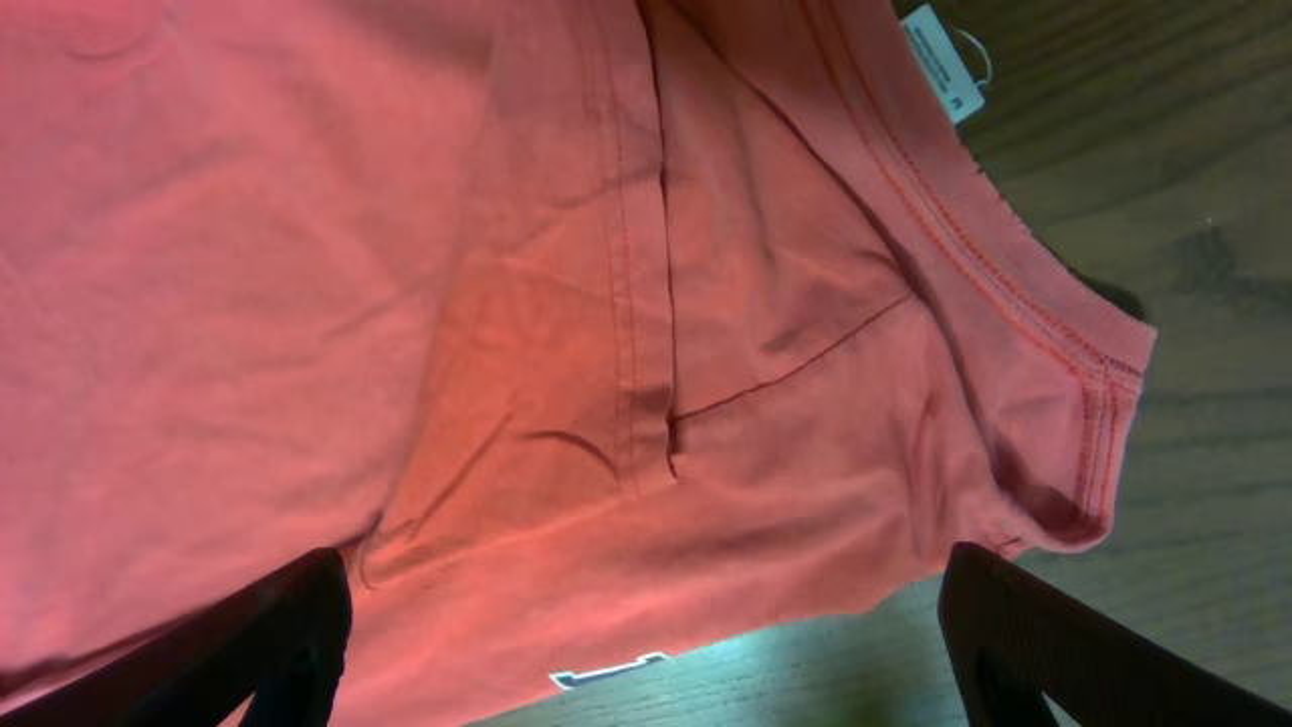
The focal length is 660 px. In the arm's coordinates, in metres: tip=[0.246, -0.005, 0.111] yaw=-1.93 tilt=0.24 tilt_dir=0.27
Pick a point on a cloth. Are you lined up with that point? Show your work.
Cloth: pixel (550, 299)
Where the gripper would land: (697, 380)
Gap right in the image ≈ -0.049 m
Gap up in the image ≈ 0.025 m
Image right, in the arm's axes = (cos(yaw), sin(yaw)) = (cos(-1.93), sin(-1.93)) = (-0.352, -0.936)
Image up, in the arm's axes = (-sin(yaw), cos(yaw)) = (0.936, -0.352)
Move = gap right × image right + gap up × image up = -0.049 × (-0.352, -0.936) + 0.025 × (0.936, -0.352) = (0.041, 0.037) m
Goal = tip + move = (0.246, -0.005) + (0.041, 0.037) = (0.287, 0.032) m
Distance to move = √(0.041² + 0.037²) = 0.055 m
Lined up (within 0.02 m)? 0.055 ≥ 0.02, so no
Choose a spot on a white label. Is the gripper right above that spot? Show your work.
White label: pixel (949, 77)
Where the gripper would land: (697, 380)
Gap right in the image ≈ 0.068 m
Gap up in the image ≈ 0.091 m
Image right, in the arm's axes = (cos(yaw), sin(yaw)) = (cos(-1.93), sin(-1.93)) = (-0.352, -0.936)
Image up, in the arm's axes = (-sin(yaw), cos(yaw)) = (0.936, -0.352)
Move = gap right × image right + gap up × image up = 0.068 × (-0.352, -0.936) + 0.091 × (0.936, -0.352) = (0.061, -0.096) m
Goal = tip + move = (0.246, -0.005) + (0.061, -0.096) = (0.307, -0.101) m
Distance to move = √(0.061² + (-0.096)²) = 0.114 m
Lined up (within 0.02 m)? 0.114 ≥ 0.02, so no
